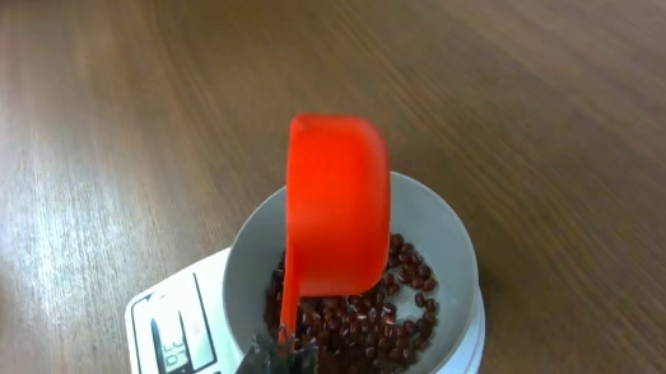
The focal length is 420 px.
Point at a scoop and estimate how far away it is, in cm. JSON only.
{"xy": [339, 186], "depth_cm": 10.6}
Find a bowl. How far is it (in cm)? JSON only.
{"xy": [427, 220], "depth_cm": 21.6}
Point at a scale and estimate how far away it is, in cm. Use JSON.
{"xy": [184, 353], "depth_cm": 26.5}
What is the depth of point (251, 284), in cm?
22.7
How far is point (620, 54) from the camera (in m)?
0.330
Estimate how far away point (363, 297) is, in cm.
22.4
